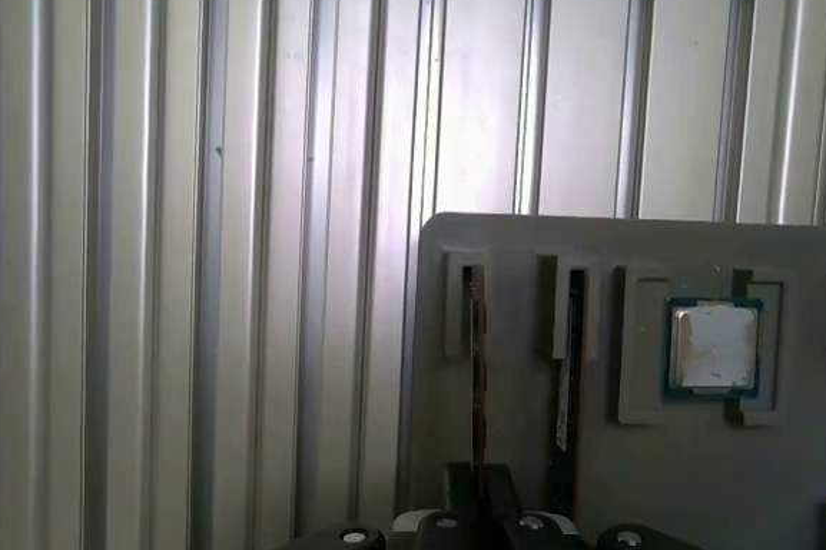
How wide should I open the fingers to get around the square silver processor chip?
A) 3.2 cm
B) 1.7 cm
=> A
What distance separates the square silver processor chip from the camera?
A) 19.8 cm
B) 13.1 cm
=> A
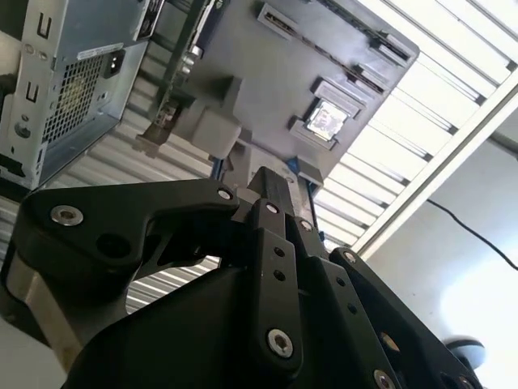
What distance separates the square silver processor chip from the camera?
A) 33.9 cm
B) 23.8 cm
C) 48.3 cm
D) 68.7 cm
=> A
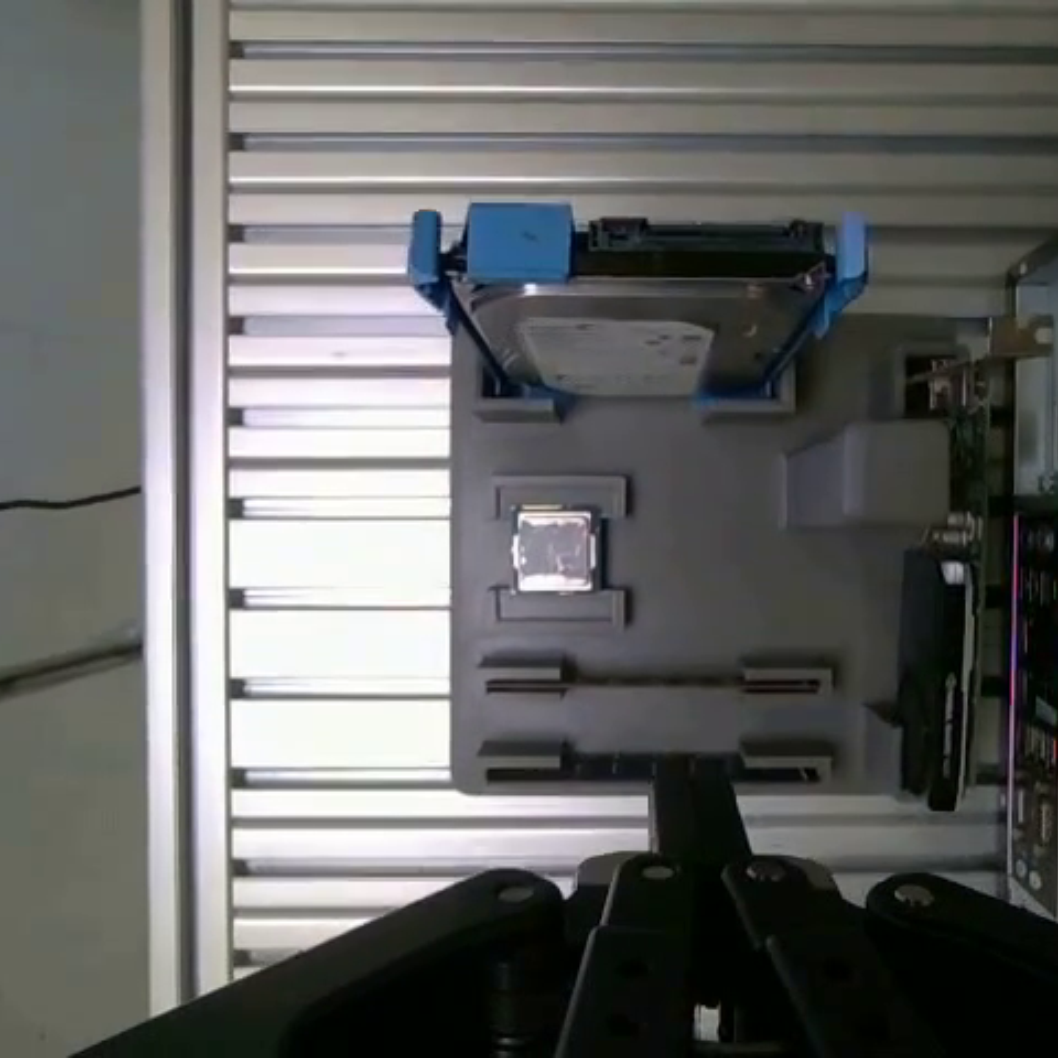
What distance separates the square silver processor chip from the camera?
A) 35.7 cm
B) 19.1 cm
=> A
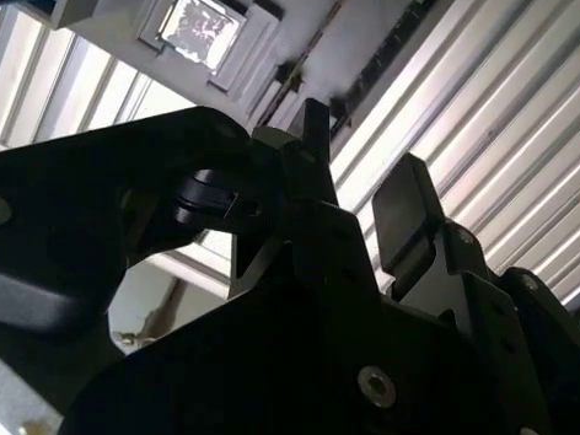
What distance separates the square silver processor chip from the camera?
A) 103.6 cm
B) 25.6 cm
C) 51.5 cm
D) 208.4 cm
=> B
